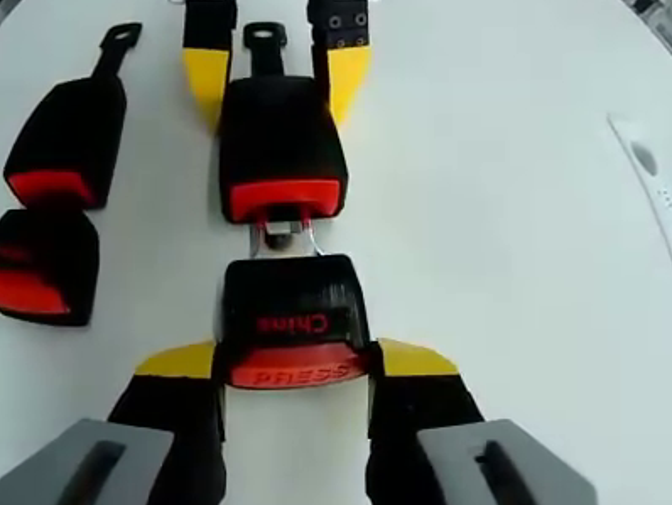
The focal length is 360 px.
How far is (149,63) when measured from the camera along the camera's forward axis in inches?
7.18

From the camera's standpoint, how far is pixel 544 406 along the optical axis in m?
0.144

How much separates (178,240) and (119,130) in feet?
0.225

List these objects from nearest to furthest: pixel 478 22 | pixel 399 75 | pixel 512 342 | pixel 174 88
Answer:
pixel 512 342 → pixel 174 88 → pixel 399 75 → pixel 478 22

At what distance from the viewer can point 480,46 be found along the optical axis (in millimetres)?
249

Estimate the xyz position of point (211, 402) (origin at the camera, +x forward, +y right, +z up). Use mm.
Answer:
(78, -28, -38)

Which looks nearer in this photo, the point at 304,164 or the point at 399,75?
the point at 304,164

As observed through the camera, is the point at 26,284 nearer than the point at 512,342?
Yes

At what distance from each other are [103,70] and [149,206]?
109 millimetres

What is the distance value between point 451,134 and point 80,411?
237mm

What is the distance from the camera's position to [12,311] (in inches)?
3.87

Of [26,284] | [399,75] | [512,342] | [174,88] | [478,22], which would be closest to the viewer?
[26,284]

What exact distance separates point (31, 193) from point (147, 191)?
0.191 feet

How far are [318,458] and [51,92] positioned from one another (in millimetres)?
217

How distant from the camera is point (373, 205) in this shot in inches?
6.68

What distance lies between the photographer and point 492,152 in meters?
0.201

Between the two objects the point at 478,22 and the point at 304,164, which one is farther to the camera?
the point at 478,22

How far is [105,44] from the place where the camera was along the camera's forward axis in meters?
0.176

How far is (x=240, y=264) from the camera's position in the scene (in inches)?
5.10

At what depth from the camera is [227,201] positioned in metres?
0.136

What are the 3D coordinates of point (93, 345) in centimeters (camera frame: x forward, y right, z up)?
(11.9, -9.6, -4.3)

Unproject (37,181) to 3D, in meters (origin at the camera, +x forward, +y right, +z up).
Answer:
(0.112, -0.127, 0.025)

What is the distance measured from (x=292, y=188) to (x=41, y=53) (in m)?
0.246
